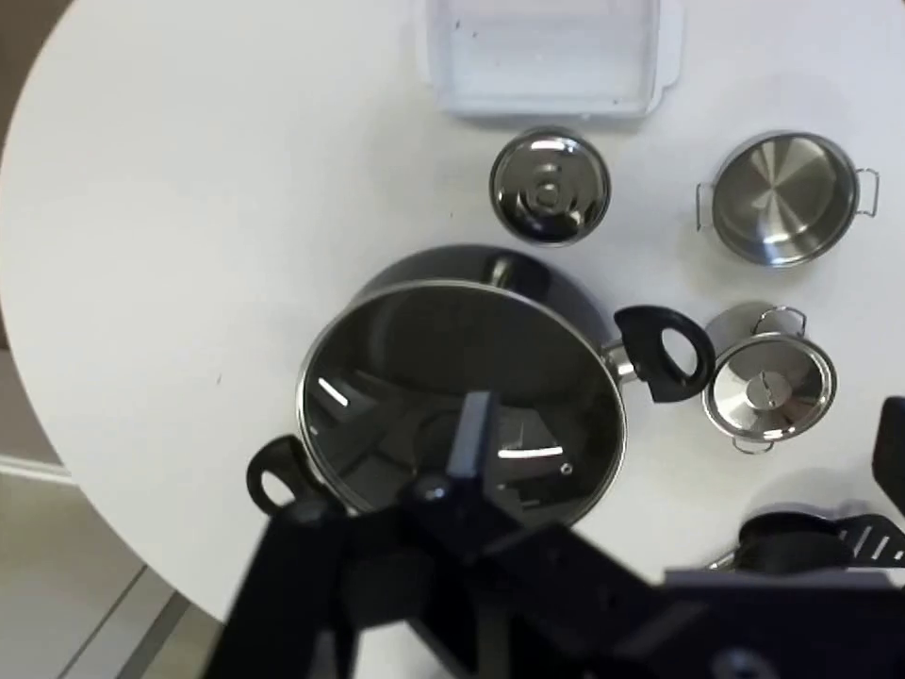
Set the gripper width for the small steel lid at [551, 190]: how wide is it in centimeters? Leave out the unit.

9.1

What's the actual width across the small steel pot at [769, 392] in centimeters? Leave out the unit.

9.5

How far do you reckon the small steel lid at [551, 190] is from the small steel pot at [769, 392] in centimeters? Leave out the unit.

22.9

